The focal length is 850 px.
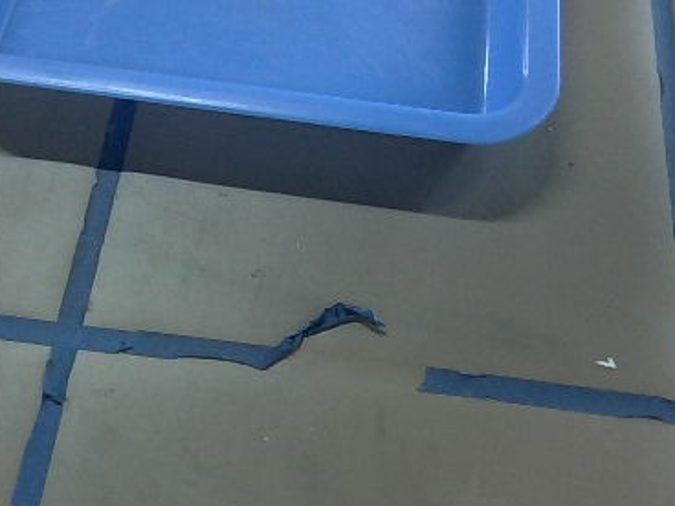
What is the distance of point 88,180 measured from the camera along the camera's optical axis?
0.347 metres

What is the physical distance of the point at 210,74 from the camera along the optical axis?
1.244 feet

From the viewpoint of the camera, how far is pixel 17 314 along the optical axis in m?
0.316

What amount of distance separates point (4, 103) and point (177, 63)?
0.077 meters

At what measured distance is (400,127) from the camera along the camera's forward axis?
33.4 centimetres

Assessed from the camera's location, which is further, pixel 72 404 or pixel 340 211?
pixel 340 211

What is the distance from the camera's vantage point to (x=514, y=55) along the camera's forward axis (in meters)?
0.370

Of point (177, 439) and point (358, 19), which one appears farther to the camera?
point (358, 19)

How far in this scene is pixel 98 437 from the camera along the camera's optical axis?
0.296m

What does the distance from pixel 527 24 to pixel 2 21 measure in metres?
0.231

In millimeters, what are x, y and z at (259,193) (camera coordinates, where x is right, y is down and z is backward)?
(-32, -25, -352)

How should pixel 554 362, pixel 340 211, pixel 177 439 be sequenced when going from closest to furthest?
pixel 177 439 < pixel 554 362 < pixel 340 211

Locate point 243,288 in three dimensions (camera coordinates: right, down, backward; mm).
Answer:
(-37, 14, -330)

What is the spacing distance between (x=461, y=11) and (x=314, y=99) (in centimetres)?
11.3

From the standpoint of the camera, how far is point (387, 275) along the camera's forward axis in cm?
33.9

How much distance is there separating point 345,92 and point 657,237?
0.468 feet

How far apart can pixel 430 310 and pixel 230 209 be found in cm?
9.0

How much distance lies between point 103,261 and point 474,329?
14.6 cm

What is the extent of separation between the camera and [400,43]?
0.398m

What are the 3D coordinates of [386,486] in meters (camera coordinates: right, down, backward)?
(0.017, 0.082, -0.299)

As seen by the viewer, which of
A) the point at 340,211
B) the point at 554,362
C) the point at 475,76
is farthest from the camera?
the point at 475,76

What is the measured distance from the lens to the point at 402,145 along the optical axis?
370 mm

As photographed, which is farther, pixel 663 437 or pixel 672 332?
pixel 672 332
